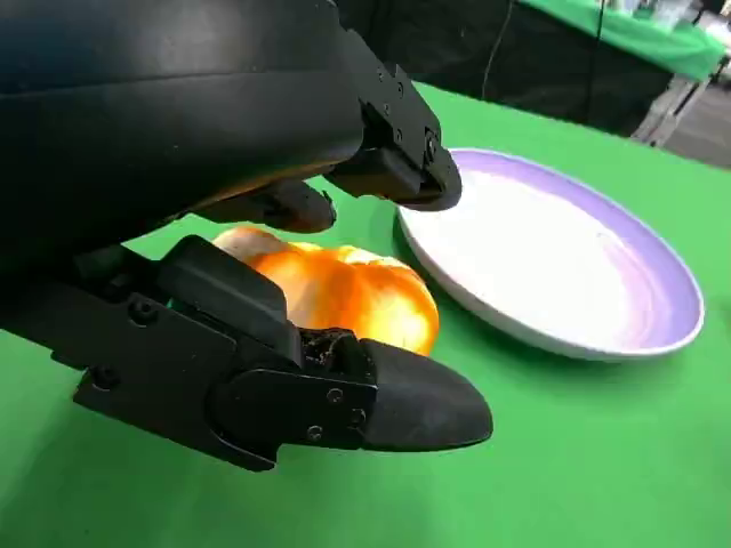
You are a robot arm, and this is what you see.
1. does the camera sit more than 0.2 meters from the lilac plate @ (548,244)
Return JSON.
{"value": true}
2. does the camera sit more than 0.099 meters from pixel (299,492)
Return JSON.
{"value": true}
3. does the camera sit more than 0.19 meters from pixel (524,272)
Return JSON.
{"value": true}
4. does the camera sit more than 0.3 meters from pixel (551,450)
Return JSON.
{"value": false}
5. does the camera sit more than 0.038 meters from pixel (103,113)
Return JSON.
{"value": true}
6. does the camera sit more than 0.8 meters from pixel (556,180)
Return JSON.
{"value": false}
